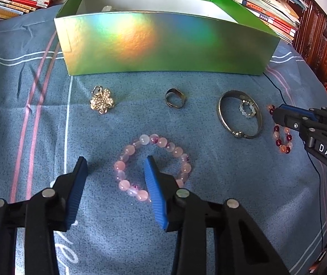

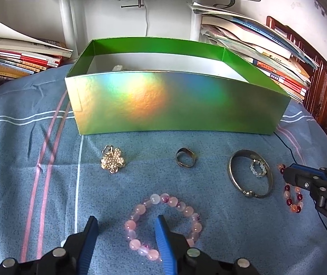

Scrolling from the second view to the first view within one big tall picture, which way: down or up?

down

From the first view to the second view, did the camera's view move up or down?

up

